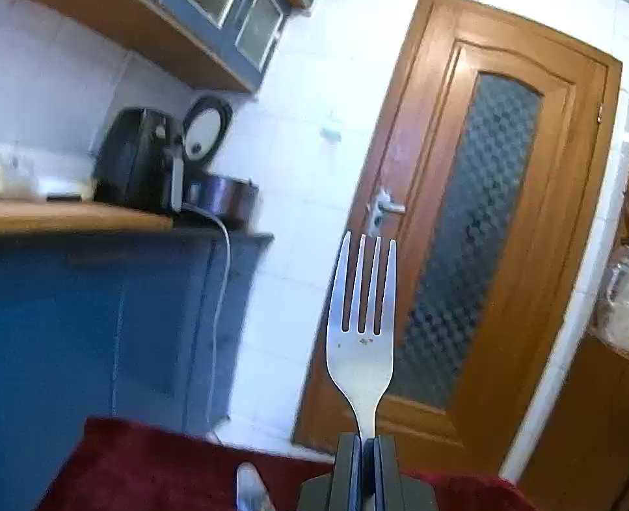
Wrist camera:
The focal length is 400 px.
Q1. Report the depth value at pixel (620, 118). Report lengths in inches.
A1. About 46.9 inches.

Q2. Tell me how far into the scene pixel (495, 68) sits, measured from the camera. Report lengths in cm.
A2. It's roughly 129.5 centimeters from the lens.

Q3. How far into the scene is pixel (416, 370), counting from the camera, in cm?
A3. Roughly 138.2 centimeters from the viewpoint.

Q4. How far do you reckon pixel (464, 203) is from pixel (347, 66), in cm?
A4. Close to 68.9 centimeters.

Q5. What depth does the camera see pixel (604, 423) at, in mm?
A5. About 799 millimeters.

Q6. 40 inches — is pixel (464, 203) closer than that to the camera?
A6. No

